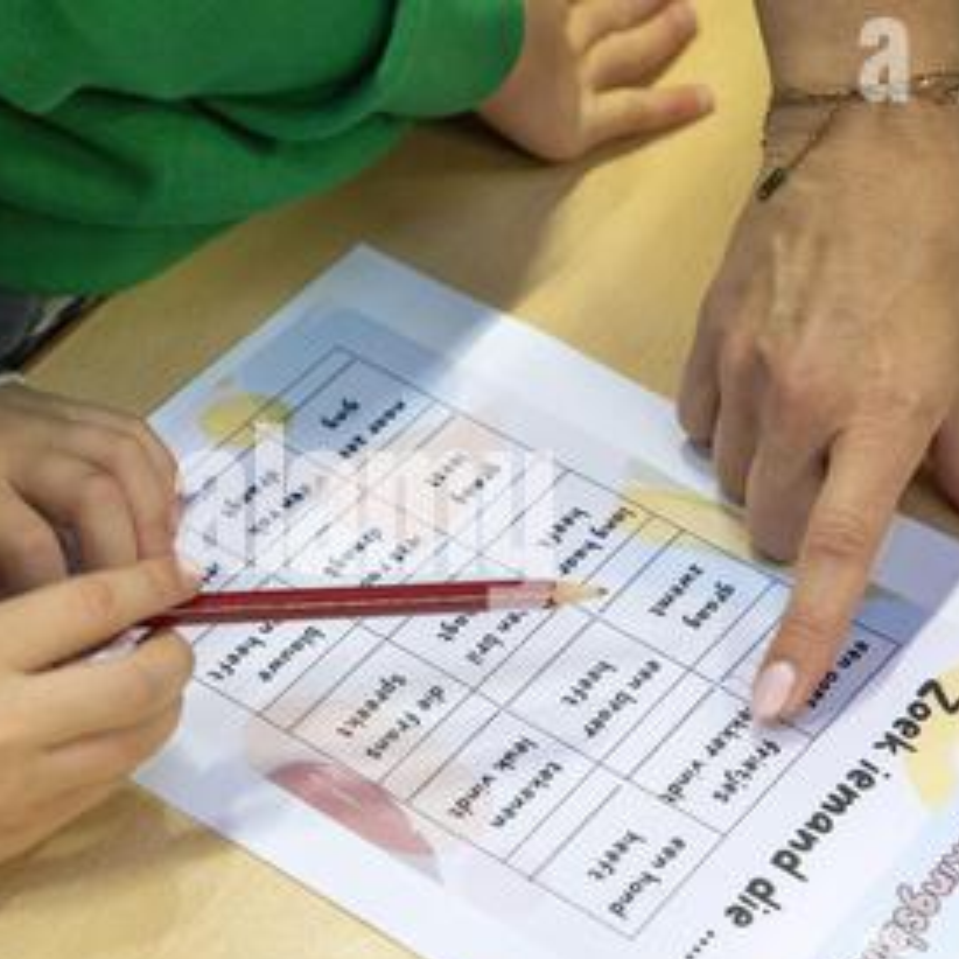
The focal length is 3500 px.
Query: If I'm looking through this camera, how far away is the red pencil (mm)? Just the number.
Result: 1007
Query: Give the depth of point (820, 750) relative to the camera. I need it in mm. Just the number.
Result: 988
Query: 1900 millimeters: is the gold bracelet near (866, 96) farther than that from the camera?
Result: no
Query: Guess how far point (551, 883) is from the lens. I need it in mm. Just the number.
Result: 957
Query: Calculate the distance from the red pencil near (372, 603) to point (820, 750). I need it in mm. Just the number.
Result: 134
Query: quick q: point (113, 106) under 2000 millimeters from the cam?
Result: yes
